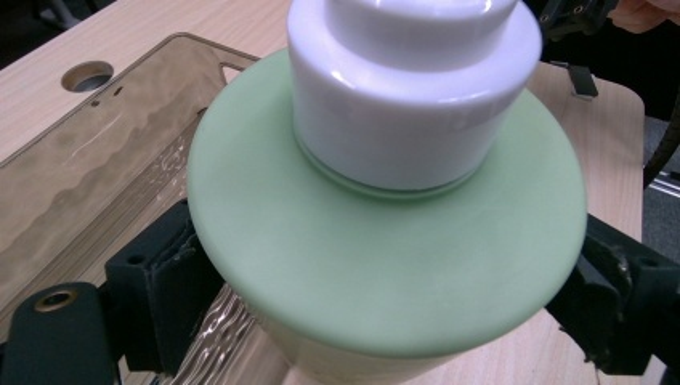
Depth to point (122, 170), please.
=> 10.6 inches
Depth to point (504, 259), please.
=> 2.4 inches
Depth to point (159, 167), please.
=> 11.3 inches
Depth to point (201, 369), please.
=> 8.2 inches
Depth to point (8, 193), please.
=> 8.0 inches
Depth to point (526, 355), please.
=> 8.6 inches
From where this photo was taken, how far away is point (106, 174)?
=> 10.2 inches
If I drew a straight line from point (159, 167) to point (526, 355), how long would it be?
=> 12.0 inches
